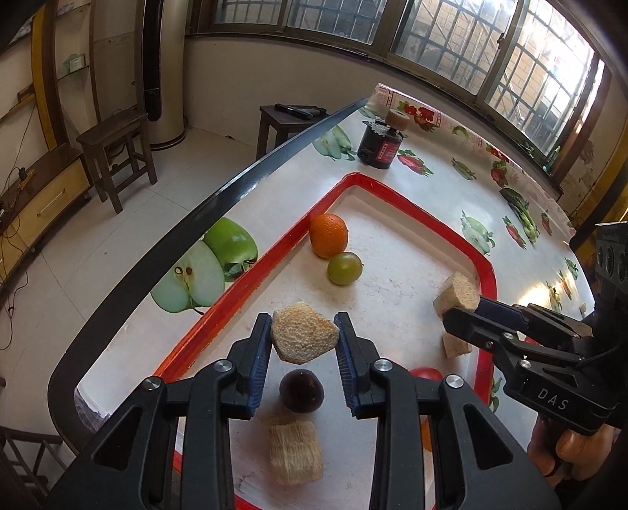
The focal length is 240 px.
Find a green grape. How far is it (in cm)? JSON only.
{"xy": [343, 268], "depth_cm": 18.1}
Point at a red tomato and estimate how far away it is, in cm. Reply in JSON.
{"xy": [428, 372], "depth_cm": 13.4}
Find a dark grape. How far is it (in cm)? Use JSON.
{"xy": [302, 394], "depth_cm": 11.7}
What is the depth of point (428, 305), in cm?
20.0
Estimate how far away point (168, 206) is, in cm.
117.6
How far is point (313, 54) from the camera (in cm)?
102.7
